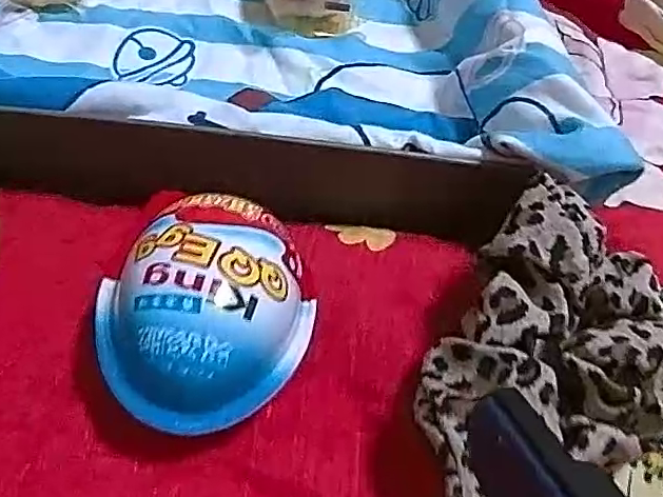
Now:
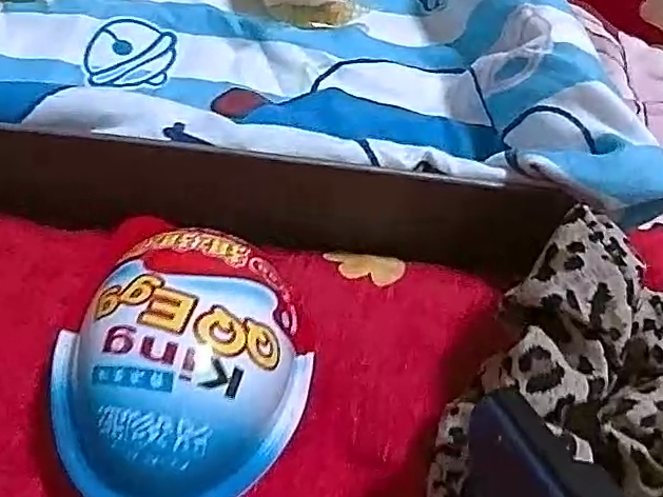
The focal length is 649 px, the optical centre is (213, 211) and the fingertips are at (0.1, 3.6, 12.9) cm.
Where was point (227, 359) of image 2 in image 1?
[244, 289]
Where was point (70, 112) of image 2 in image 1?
[107, 102]
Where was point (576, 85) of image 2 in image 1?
[544, 78]
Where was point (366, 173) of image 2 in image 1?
[360, 152]
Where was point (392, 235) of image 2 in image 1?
[384, 208]
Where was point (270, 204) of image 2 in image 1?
[278, 184]
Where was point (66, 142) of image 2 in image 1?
[105, 126]
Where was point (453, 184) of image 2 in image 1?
[435, 162]
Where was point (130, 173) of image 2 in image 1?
[158, 156]
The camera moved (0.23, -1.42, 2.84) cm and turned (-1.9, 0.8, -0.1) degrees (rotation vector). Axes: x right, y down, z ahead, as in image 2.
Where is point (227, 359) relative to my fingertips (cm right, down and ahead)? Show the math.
Match in image 1: (244, 289)
Lens distortion: small
With the camera's turn undone = (244, 289) rotated by (1.9, -0.8, 0.1) degrees = (235, 267)
Disparity in y = 267 - 359 = -92 px
Pixels from centre = 267 - 211 = 56 px
Depth = (focal length * move down - pixels from centre * move ahead) / disparity = (649 * (-1.42) - 56 * 2.84) / (-92) = (-921.58 - 159.04) / (-92) = -1080.62 / (-92) = 11.7 cm
Right of the camera = (x - centre x) * depth / focal length = (227 - 213) * 11.7 / 649 = 0.3 cm
Down from the camera = (y - centre y) * depth / focal length = (359 - 211) * 11.7 / 649 = 2.7 cm
From the fingertips = (right, down, depth) - fingertips = (0.3, 2.7, 11.7) - (0.1, 3.6, 12.9) = (0.2, -0.9, -1.2) cm
Between the fingers? maybe
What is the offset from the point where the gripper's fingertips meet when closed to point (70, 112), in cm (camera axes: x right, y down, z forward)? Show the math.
Match in image 1: (107, 102)
Lens distortion: small
With the camera's turn undone = (107, 102) rotated by (1.9, -0.8, 0.1) degrees = (97, 79)
Disparity in y = 79 - 112 = -33 px
Pixels from centre = 79 - 211 = -132 px
Depth = (focal length * move down - pixels from centre * move ahead) / disparity = (649 * (-1.42) - (-132) * 2.84) / (-33) = (-921.58 - (-374.88)) / (-33) = -546.7 / (-33) = 16.6 cm
Right of the camera ≈ -3.8 cm
Down from the camera ≈ -2.6 cm
From the fingertips = (right, down, depth) - fingertips = (-3.8, -2.6, 16.6) - (0.1, 3.6, 12.9) = (-3.9, -6.2, 3.7) cm
Between the fingers? no
